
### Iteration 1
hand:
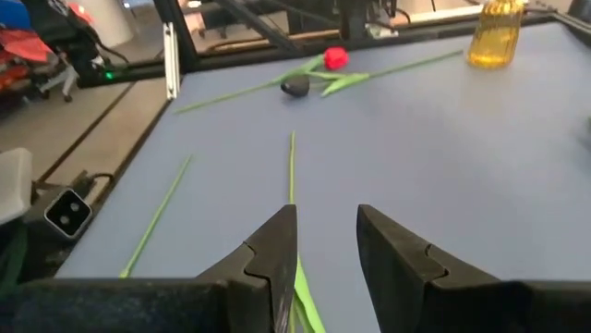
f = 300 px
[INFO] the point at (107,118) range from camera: 2323 millimeters

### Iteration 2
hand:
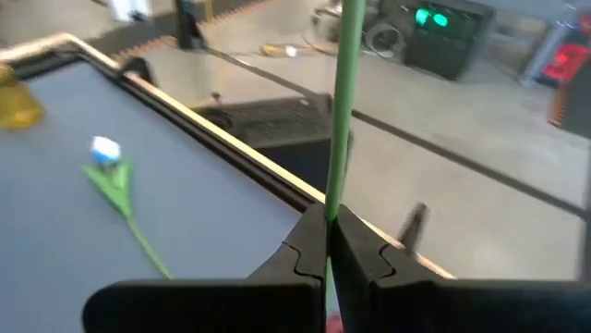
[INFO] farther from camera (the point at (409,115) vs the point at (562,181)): the point at (409,115)
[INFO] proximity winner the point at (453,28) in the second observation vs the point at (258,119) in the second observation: the point at (258,119) in the second observation

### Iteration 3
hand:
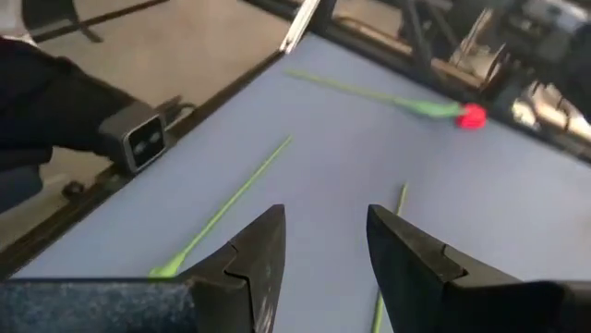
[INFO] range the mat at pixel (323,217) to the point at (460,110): 330 millimeters

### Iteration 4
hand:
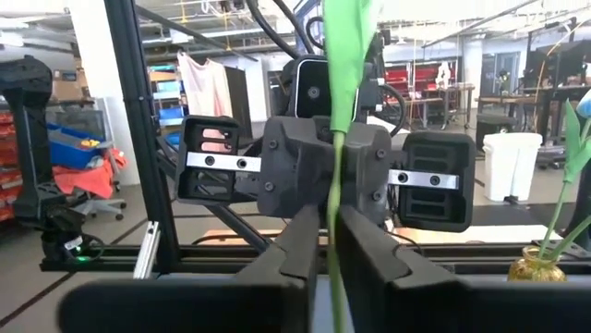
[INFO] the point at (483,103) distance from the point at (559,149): 1096 millimeters
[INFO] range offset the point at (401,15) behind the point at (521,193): 1424 millimeters
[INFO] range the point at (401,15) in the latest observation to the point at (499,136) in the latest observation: 2383 millimeters
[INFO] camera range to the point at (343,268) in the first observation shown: 257 millimeters
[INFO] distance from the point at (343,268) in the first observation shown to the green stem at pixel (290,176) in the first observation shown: 133 millimeters
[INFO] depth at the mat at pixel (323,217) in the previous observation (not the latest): 292 millimeters
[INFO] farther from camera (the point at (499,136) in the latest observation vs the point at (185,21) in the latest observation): the point at (185,21) in the latest observation
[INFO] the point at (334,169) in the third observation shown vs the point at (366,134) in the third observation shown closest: the point at (334,169) in the third observation shown
